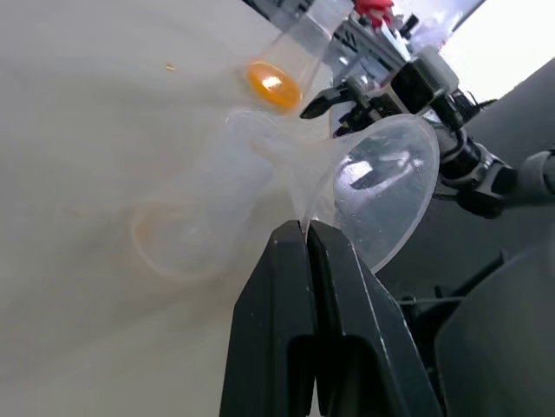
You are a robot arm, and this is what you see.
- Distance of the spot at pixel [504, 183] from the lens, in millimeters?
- 426 millimeters.
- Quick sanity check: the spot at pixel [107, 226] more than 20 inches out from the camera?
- No.
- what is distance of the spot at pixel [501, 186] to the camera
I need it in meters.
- 0.427 meters.
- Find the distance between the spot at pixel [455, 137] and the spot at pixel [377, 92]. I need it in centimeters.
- 9.8 centimeters.
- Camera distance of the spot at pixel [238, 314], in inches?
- 2.5 inches.
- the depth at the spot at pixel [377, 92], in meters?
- 0.360 meters.
